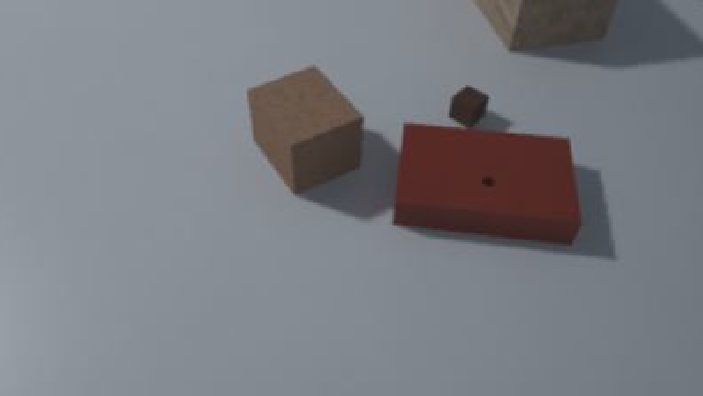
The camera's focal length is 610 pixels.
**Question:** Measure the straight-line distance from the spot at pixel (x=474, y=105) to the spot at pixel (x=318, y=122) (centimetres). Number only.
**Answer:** 13.4

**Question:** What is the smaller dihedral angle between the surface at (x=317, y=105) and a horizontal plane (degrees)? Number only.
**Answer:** 0

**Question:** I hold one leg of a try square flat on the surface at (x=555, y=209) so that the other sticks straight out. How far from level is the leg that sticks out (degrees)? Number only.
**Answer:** 90

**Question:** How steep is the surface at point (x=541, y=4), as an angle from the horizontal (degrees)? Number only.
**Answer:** 90

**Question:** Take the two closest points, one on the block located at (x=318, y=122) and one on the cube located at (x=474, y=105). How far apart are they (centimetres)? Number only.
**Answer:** 9.1

